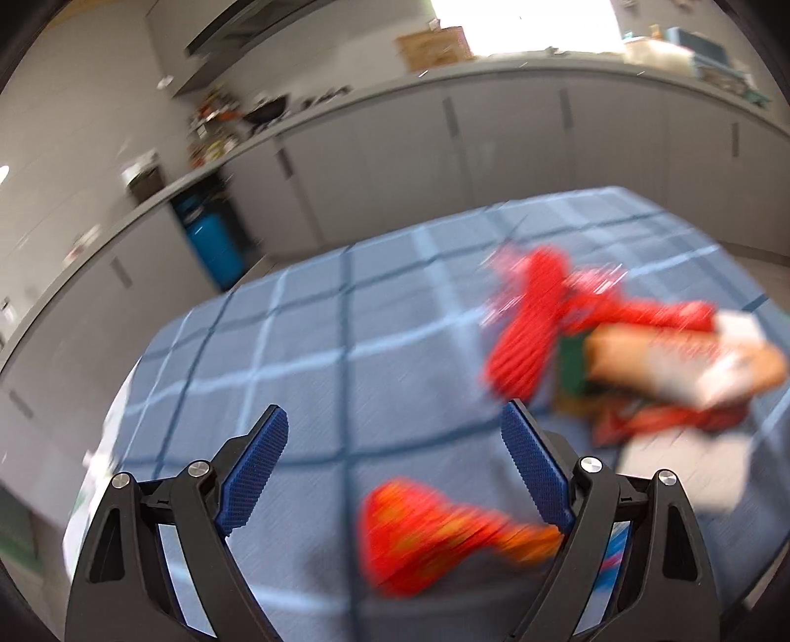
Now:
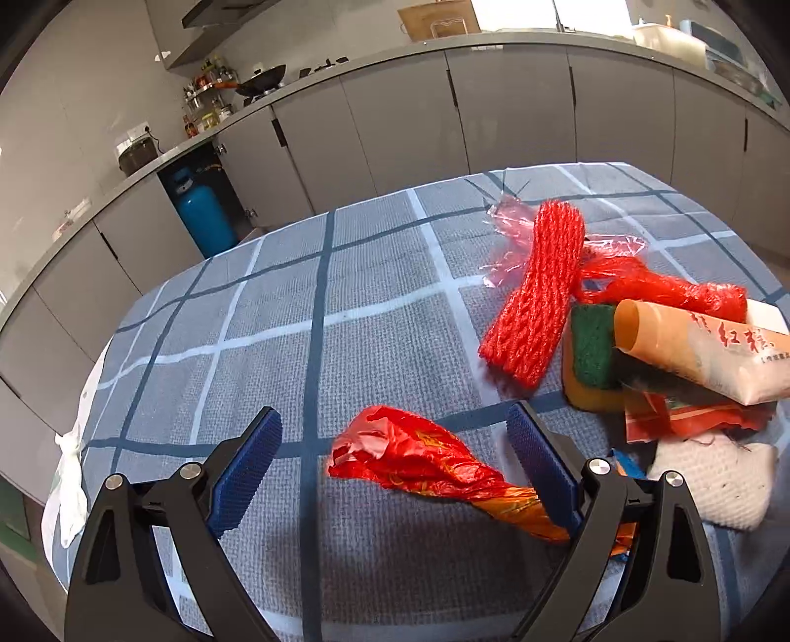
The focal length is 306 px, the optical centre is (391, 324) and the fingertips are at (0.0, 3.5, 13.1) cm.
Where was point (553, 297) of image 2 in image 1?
[542, 328]
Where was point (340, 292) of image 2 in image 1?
[362, 325]
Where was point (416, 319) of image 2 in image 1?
[428, 350]
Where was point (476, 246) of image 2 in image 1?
[478, 283]
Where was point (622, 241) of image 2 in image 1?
[606, 271]
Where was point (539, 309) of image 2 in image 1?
[531, 339]
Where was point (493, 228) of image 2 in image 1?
[492, 265]
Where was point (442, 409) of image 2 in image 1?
[452, 426]
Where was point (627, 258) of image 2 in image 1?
[607, 289]
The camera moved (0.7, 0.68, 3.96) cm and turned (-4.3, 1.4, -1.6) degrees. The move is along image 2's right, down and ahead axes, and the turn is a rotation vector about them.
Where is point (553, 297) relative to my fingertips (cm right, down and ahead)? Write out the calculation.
Same point in image 1: (542, 328)
Lens distortion: too large to triangulate
Depth ≈ 14.1 cm
Right of the camera ≈ 8.3 cm
Down from the camera ≈ -1.4 cm
From the fingertips = (right, down, depth) - fingertips = (8.3, -1.4, 14.1) - (0.0, 3.5, 13.1) = (8.3, -4.9, 1.0) cm
Would closing now pinch that exact spot? no
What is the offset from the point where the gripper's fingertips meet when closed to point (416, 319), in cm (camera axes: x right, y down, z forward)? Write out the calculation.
Same point in image 1: (428, 350)
Lens distortion: small
Corrected for the turn = (428, 350) rotated by (4.3, -1.4, 1.6) degrees = (420, 328)
Parallax in y = 328 - 319 = 9 px, too small to triangulate
Depth ≈ 20.8 cm
Right of the camera = (x - centre x) · depth / focal length = (416 - 391) · 20.8 / 306 = 1.7 cm
Down from the camera = (y - centre y) · depth / focal length = (319 - 324) · 20.8 / 306 = -0.3 cm
From the fingertips = (right, down, depth) - fingertips = (1.7, -0.3, 20.8) - (0.0, 3.5, 13.1) = (1.7, -3.8, 7.7) cm
Would closing now pinch that exact spot? no
